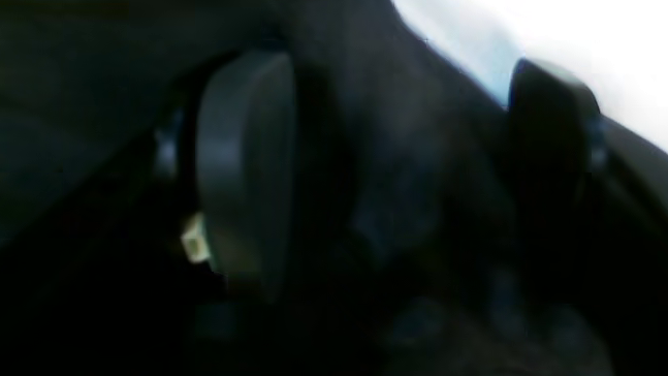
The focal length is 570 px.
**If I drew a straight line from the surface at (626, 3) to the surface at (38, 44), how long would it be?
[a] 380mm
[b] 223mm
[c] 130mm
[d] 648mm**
[c]

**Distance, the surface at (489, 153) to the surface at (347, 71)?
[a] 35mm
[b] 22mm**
[a]

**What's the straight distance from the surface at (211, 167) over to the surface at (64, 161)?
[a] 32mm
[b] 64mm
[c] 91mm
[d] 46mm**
[b]

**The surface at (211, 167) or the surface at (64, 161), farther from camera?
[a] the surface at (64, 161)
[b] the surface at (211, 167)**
[a]

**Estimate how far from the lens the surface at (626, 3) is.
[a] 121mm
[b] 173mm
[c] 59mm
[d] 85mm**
[a]

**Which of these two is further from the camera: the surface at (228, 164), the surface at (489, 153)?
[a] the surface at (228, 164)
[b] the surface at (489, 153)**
[b]

